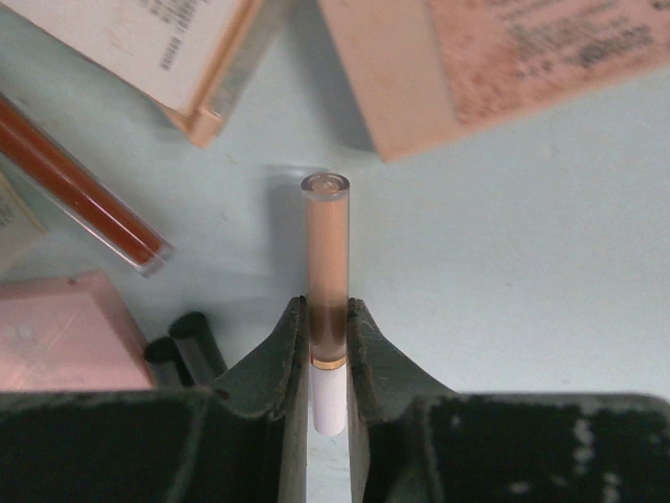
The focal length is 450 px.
Quick check: how far is the point at (510, 384) from the point at (278, 440) in millimetres? Digits only. 137
Which one is closer to the lens, the point at (382, 394) or the point at (454, 202), in this image? point at (382, 394)
How far away from the viewer does the point at (288, 161) sit in millimetres? Digits only. 124
Tell me the distance from the viewpoint to the point at (510, 384). (Unit: millimetres) Digits only. 172
What distance separates the point at (507, 387) from the camera in millimetres? Digits only. 173
depth of the point at (243, 70)
(Unit: millimetres) Digits only. 105
depth of the point at (278, 440)
(Unit: millimetres) Digits only. 60
